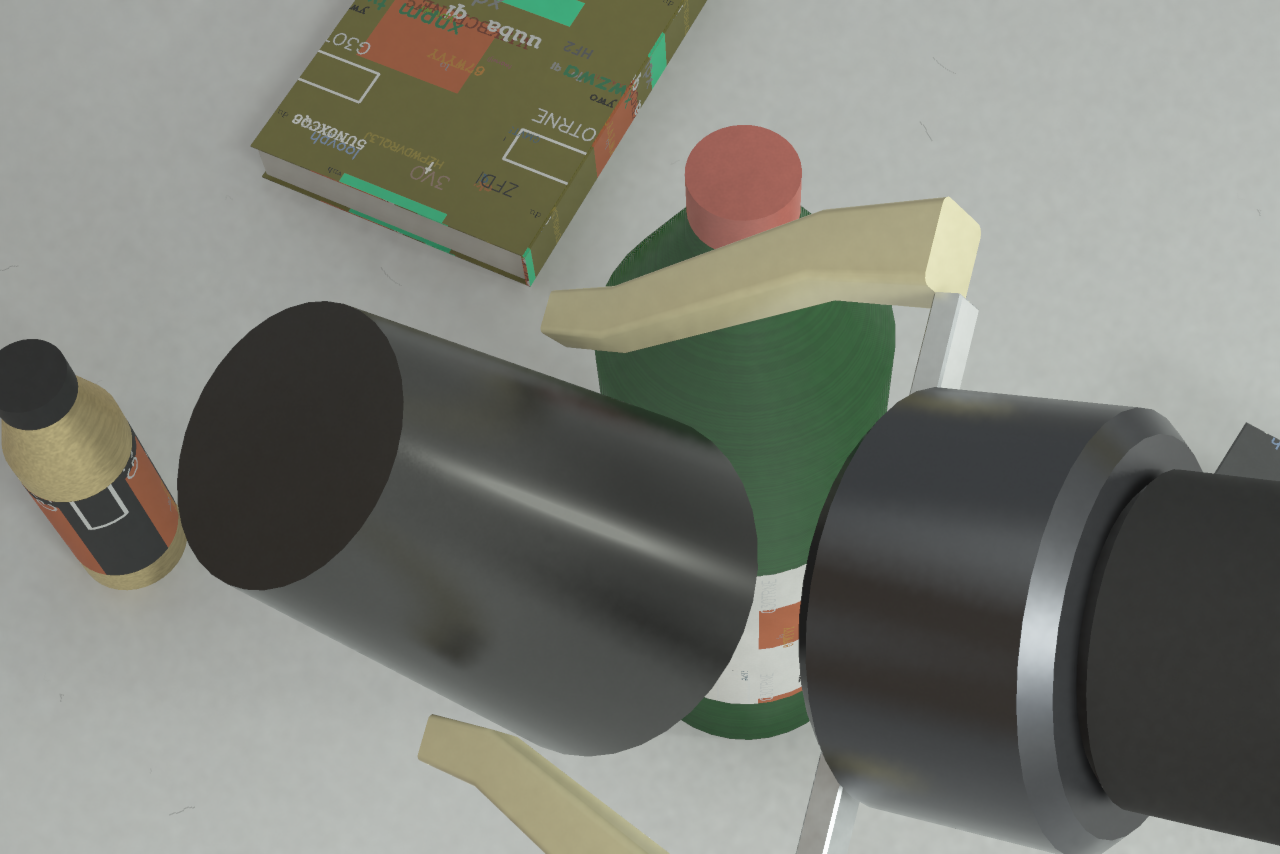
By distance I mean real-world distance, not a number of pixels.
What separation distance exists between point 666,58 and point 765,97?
5.0 centimetres

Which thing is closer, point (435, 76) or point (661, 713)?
point (661, 713)

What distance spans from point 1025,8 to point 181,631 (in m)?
0.478

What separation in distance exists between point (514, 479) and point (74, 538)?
0.425 metres

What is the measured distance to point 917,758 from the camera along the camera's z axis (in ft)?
1.016

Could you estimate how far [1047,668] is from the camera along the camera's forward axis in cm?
29.3

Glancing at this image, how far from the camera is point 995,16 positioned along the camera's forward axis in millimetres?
910

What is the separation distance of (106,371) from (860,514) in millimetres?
593

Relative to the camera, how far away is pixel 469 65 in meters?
0.881

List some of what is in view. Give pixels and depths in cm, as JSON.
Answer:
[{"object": "cup", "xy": [472, 524], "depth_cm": 36.7}]

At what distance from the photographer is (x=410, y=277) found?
33.75 inches

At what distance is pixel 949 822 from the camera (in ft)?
1.057

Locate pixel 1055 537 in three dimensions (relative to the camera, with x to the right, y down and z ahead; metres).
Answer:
(0.063, 0.017, 0.295)

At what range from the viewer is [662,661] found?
0.414m

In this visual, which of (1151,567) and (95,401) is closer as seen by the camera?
(1151,567)

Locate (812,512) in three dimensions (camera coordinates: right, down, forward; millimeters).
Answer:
(52, 26, 582)

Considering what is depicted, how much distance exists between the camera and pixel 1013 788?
0.987 ft

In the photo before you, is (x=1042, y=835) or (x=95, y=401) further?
(x=95, y=401)
